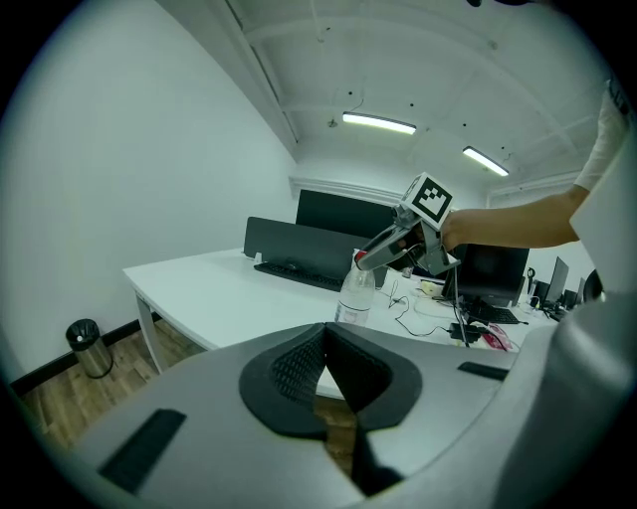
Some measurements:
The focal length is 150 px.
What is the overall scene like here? This is a bright office with white walls, a white ceiling with strip lights, and a wood-look floor. White desks hold monitors, keyboards and cables, and a metallic bin stands by the wall. Someone's arm reaches in from the right, with a gripper carrying a black-and-white square marker.
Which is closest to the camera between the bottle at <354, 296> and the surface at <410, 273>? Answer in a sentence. When the bottle at <354, 296> and the surface at <410, 273> are compared by distance to the camera, the closer is the bottle at <354, 296>.
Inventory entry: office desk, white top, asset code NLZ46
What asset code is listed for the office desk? The asset code listed for the office desk is NLZ46.
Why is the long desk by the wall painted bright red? The desk isn't red; its top is white.
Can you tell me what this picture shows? It shows a fisheye view of an office where a person's arm reaches in with a handheld gripper toward a clear bottle near a white desk with monitors.
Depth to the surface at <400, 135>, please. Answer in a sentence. The surface at <400, 135> appears at a camera distance of 255.2 centimetres.
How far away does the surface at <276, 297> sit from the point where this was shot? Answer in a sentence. Along the camera's viewing axis, the surface at <276, 297> is 49.8 centimetres out.
